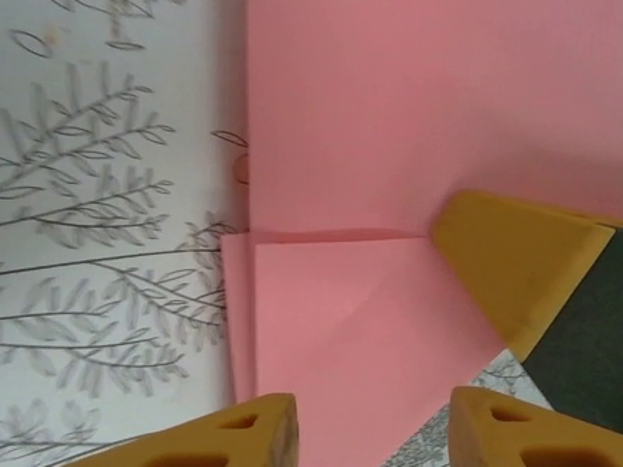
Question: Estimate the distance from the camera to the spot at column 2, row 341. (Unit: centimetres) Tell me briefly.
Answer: Looks like 11.8 cm.

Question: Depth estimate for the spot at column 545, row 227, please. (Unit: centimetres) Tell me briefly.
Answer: Roughly 12.3 cm from the viewpoint.

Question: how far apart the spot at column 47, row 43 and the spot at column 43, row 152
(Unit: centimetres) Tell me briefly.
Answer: roughly 2.2 cm

